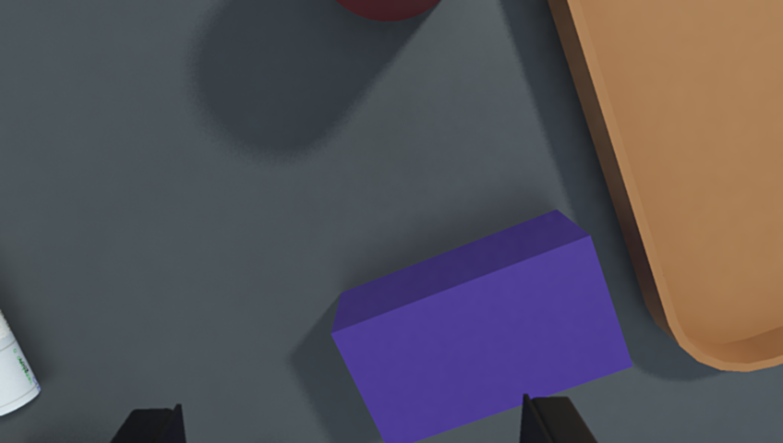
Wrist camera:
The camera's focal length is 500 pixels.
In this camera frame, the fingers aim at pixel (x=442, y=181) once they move up.
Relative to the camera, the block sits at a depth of 18.0 cm.
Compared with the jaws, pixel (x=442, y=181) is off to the right.
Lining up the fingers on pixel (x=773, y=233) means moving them 16.7 cm to the right and 0.4 cm up.
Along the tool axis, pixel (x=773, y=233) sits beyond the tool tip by 10.9 cm.
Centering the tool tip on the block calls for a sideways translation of 4.2 cm to the right.
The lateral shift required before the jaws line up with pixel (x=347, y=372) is 0.7 cm to the left.
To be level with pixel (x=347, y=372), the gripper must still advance 12.2 cm.
